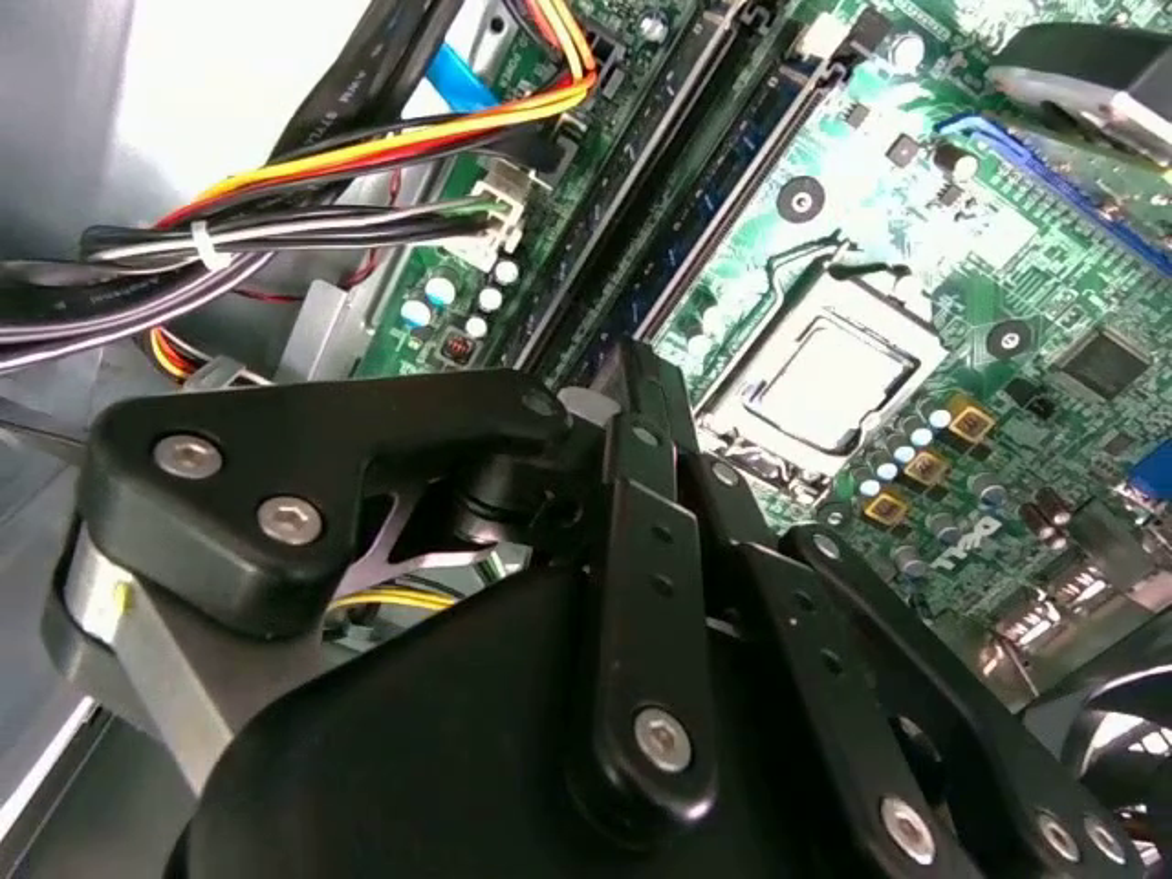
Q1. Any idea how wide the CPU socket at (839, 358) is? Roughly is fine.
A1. Best guess: 6 cm.

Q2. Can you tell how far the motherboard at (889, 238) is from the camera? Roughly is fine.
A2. It's roughly 19 cm from the lens.

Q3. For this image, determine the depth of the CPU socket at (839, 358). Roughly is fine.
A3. It's about 20 cm away.

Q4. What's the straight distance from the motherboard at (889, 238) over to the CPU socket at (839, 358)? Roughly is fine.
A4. About 3 cm, straight-line.

